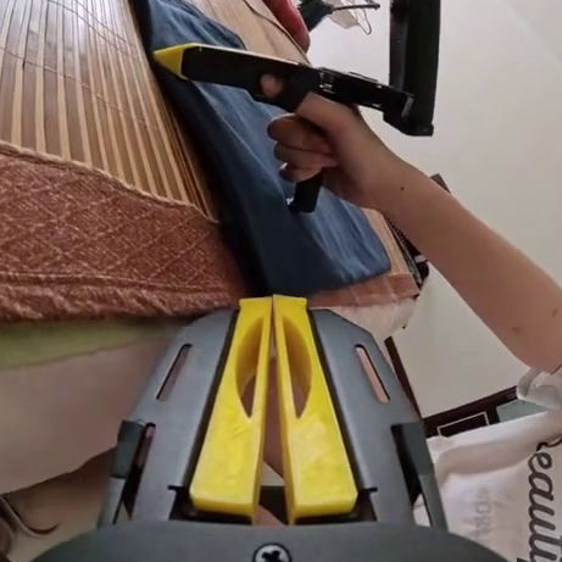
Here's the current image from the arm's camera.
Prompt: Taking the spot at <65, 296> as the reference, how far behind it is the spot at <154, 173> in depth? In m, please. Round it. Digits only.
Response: 0.11

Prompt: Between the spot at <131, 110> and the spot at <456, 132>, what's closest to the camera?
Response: spot at <131, 110>

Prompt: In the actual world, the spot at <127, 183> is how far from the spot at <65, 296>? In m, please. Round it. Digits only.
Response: 0.11

